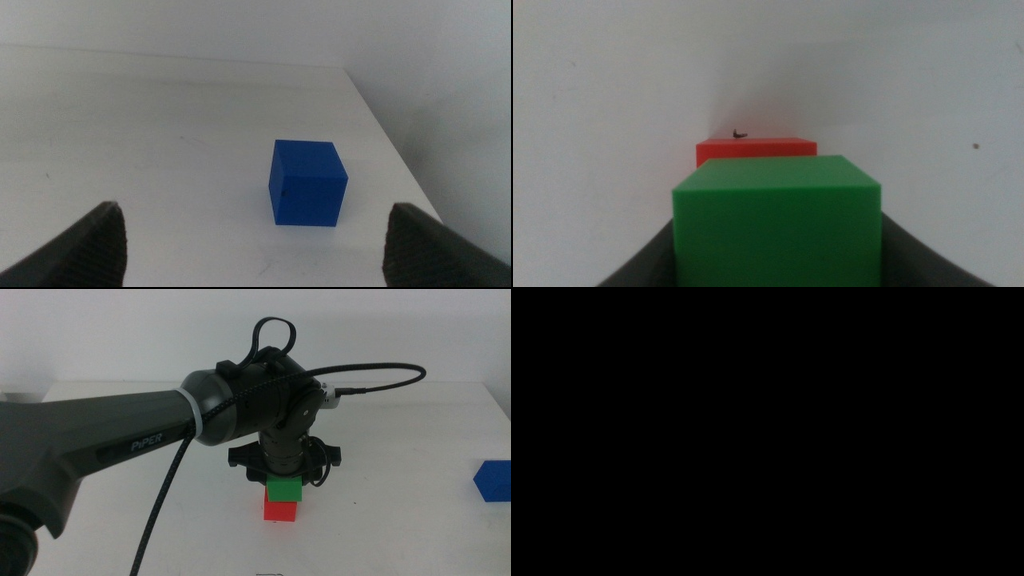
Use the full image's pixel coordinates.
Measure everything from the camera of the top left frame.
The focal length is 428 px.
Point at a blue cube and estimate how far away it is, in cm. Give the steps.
Pixel: (308, 182)
Endpoints: (306, 225), (310, 140)
Apparent size = √((310 - 306)² + (225 - 140)²) = 85 px
True size ≈ 6.9 cm
Distance from the camera = focal length × true size / apparent size = 428 × 6.9 / 85 = 34.7 cm
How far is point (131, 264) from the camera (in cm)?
29.7
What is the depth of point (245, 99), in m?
0.54
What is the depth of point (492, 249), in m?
0.48
